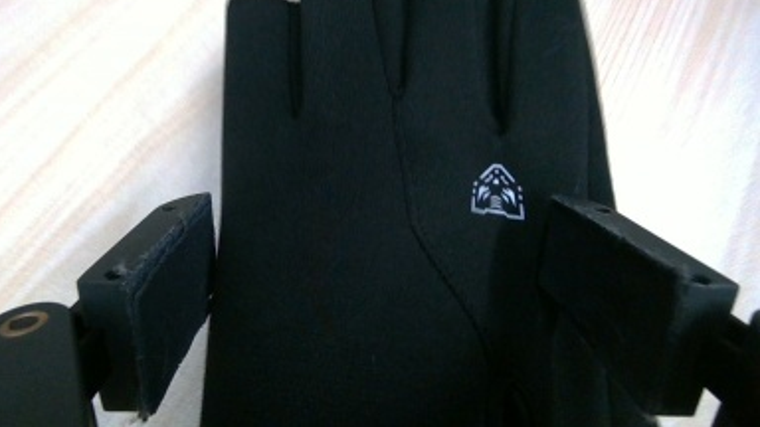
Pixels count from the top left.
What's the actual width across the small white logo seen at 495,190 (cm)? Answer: 1.1 centimeters wide.
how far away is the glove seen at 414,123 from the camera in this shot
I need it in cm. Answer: Estimated at 10.0 centimeters.
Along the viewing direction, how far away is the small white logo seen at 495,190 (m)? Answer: I'd estimate 0.097 meters.
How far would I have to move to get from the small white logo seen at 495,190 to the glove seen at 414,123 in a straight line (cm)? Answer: Around 2.4 centimeters.
